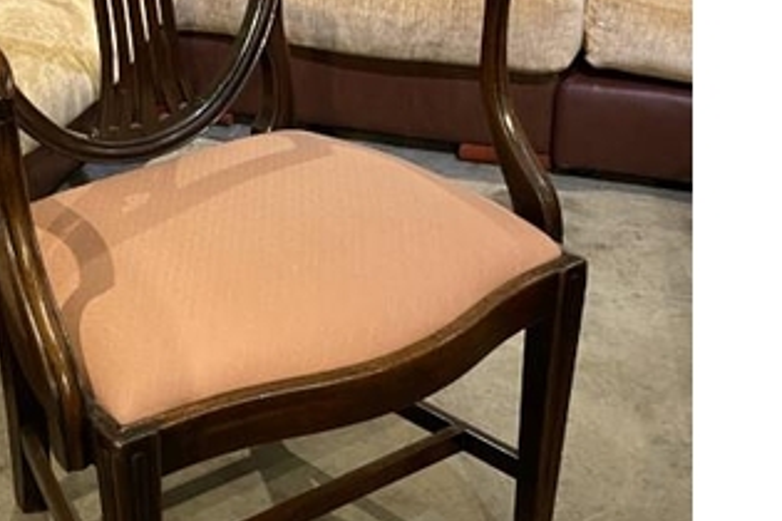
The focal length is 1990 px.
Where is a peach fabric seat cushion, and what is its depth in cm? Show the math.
Location: (264, 266)
Endpoints: (55, 296), (552, 241)
Span in pixels = √((552 − 55)² + (296 − 241)²) = 500 px
Actual span ≈ 47.9 cm
Depth = focal length × actual span / span in pixels = 1990 × 47.9 / 500 = 190.6 cm
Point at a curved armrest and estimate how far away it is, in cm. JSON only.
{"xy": [1, 194], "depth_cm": 178.5}
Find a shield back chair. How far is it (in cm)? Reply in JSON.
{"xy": [219, 224], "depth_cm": 195.2}
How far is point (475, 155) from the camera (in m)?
2.91
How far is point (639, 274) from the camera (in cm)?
263.4
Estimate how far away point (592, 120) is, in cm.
281.2
